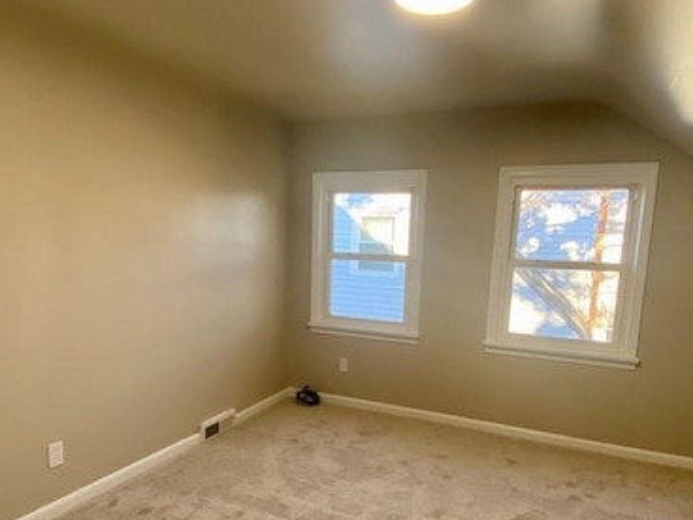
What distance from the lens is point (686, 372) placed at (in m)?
3.02

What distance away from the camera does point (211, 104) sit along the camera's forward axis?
3375 millimetres

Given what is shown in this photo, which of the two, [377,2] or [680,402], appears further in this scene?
[680,402]

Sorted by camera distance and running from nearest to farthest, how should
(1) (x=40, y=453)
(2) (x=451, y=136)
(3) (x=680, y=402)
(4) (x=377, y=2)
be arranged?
1. (4) (x=377, y=2)
2. (1) (x=40, y=453)
3. (3) (x=680, y=402)
4. (2) (x=451, y=136)

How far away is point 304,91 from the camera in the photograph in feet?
10.9

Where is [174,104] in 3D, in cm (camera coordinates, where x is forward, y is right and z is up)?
(308, -98, 87)

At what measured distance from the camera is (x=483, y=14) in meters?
1.99

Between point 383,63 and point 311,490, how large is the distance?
2297mm

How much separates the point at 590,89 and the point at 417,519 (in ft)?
8.34

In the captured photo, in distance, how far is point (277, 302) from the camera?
4.17 metres

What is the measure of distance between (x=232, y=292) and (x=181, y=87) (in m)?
1.34

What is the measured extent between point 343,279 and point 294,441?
4.50 feet

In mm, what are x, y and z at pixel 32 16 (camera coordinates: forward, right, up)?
(2358, -1331, 1022)

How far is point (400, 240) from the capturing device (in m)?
3.92

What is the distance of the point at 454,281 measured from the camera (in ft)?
12.1

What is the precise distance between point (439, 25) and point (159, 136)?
169 centimetres

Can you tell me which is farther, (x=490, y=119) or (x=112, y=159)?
(x=490, y=119)

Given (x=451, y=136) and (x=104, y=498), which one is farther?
(x=451, y=136)

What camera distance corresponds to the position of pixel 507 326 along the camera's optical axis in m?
3.54

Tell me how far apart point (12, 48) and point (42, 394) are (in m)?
1.52

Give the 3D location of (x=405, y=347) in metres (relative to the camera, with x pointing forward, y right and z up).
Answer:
(3.86, 0.47, -0.70)

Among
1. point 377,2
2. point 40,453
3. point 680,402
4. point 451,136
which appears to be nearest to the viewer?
point 377,2

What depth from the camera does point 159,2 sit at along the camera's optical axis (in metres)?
2.15
